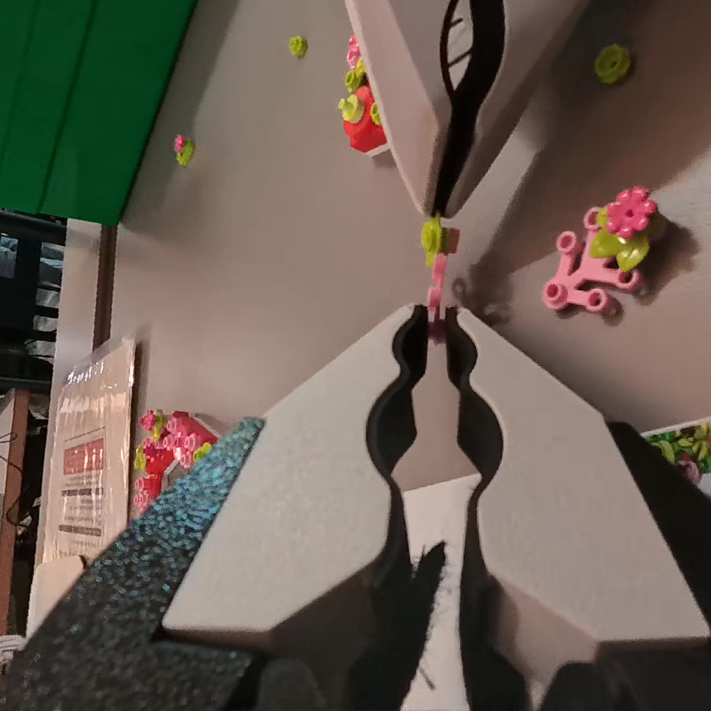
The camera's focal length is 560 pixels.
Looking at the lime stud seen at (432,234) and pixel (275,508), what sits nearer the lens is pixel (275,508).
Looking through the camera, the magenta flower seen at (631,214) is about 4.2 inches away.
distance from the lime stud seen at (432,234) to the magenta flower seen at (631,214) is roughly 2.0 inches
